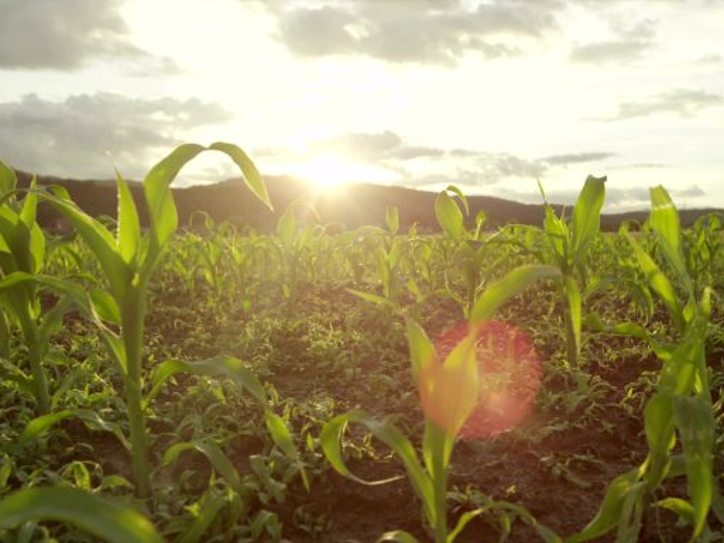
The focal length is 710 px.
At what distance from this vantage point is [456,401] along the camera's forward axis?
1476 mm

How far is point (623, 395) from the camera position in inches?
106

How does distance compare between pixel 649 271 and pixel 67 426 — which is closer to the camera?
pixel 649 271

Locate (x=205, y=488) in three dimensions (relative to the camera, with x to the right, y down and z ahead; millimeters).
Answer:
(-476, 662, 2184)

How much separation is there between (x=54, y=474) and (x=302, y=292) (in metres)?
2.66

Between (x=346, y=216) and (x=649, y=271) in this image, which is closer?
(x=649, y=271)

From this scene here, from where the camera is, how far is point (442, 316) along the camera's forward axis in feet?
12.9

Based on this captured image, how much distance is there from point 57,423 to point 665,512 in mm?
2028

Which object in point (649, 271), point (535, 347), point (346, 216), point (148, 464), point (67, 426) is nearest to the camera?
point (649, 271)

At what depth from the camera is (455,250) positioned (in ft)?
13.4

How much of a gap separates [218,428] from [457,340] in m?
1.33

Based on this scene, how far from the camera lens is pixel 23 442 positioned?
2065 millimetres

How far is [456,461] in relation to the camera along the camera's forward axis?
2280mm

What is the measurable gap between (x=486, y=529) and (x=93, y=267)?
3.92m

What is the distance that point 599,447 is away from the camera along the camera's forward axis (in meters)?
2.32

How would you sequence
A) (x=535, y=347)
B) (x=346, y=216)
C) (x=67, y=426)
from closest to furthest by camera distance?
(x=67, y=426) < (x=535, y=347) < (x=346, y=216)

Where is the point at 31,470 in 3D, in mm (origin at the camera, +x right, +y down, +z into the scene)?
(-1035, 625, 2284)

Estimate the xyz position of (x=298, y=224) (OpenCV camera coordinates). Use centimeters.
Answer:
(-43, -32, 482)

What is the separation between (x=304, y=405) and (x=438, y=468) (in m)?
1.18

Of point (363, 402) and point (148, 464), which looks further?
point (363, 402)

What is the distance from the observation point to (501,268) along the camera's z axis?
444 centimetres

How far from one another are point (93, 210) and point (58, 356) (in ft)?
56.8

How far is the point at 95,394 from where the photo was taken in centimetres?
276
